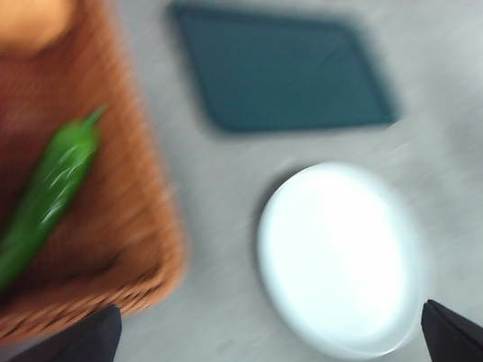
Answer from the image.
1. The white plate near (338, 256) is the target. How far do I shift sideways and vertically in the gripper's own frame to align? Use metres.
right 0.064 metres, down 0.108 metres
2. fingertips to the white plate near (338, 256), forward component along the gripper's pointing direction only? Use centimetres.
25.9 centimetres
